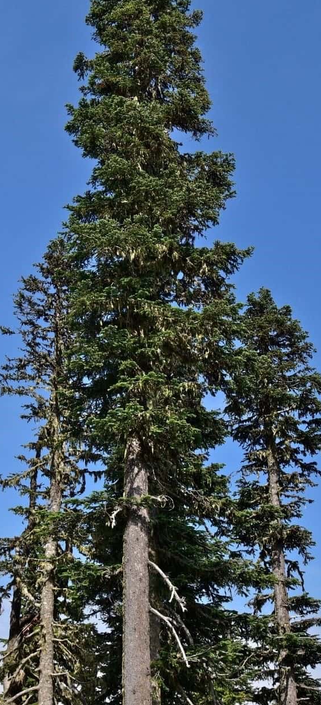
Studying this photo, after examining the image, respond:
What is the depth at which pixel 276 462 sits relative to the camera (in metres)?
17.0

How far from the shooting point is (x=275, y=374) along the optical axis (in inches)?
680

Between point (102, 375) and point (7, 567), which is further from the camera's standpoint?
point (7, 567)

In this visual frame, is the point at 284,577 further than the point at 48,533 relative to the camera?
Yes

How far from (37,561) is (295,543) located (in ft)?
22.0

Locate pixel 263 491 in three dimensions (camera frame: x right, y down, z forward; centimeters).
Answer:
(260, 350, 1672)

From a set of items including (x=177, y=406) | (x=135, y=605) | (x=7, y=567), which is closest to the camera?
(x=135, y=605)

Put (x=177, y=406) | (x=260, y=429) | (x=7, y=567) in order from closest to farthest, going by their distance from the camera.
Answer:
1. (x=177, y=406)
2. (x=7, y=567)
3. (x=260, y=429)

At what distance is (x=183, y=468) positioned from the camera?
11.0 meters

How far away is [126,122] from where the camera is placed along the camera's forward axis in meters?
12.1

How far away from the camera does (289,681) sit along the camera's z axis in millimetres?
14312

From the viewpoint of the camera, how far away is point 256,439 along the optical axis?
17.6 m

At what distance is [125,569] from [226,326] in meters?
4.14

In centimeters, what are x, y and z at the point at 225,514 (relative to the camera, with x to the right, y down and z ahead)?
(110, 273, 1114)

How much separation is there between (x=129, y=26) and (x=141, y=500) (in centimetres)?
1050

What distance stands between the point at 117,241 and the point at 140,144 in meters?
2.42

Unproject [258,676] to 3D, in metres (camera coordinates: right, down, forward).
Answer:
(2.14, 7.07, 14.38)

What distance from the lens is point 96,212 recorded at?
12.5 metres

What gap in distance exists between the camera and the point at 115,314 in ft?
37.8

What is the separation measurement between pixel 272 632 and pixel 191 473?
5502mm

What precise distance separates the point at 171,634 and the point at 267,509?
581cm

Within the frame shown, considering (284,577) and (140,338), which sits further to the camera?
(284,577)

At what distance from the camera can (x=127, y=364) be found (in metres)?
9.95
